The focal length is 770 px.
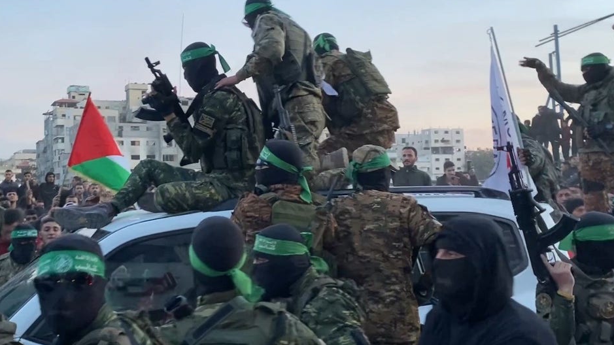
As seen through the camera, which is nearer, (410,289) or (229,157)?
(410,289)

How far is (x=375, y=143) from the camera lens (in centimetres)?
598

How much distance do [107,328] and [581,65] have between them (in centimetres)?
617

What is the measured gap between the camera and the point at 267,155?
4.17 metres

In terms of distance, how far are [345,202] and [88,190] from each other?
9.90 m

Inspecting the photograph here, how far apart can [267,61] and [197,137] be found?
2.40 ft

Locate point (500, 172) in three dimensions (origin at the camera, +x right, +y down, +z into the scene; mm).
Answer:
(1238, 2, 5002)

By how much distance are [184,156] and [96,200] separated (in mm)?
2704

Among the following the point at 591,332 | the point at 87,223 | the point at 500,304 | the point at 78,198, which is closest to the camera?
the point at 500,304

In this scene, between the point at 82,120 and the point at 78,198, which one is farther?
the point at 78,198

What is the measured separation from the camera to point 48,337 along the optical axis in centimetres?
370

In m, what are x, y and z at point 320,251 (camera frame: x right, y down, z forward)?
(0.07, 0.42, 4.13)

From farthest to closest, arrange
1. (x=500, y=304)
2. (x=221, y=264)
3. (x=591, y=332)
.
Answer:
(x=591, y=332), (x=221, y=264), (x=500, y=304)

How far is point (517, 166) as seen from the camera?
4.52 metres

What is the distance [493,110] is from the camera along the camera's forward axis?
15.7 ft

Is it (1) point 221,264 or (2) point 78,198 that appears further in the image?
(2) point 78,198

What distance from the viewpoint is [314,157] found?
17.7 feet

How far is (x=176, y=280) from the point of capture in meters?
4.10

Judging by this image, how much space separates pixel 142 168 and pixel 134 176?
0.10 meters

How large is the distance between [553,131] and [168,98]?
8.85m

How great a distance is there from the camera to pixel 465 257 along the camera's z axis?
2.44m

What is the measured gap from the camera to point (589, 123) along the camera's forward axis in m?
7.55

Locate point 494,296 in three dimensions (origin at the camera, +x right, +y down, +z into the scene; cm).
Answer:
(58, 38, 240)
